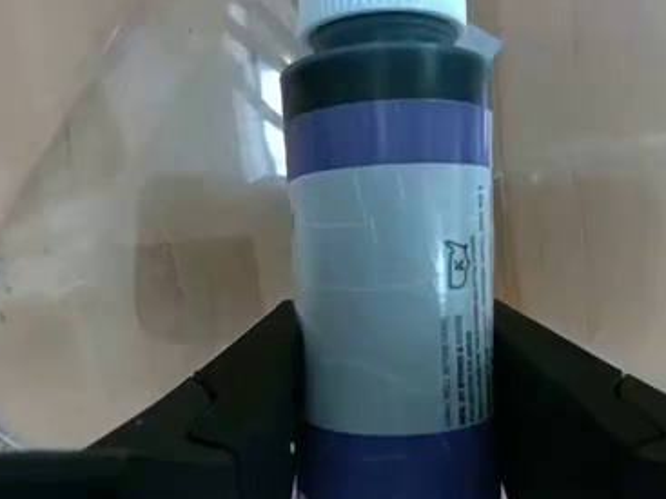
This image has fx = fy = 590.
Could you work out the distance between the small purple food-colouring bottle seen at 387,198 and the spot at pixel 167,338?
Somewhere around 0.075 m.
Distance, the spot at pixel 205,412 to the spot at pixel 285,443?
About 0.019 m, straight-line.
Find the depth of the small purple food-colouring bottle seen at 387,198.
Somewhere near 0.086 m.
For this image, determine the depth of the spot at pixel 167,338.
0.138 m, roughly.
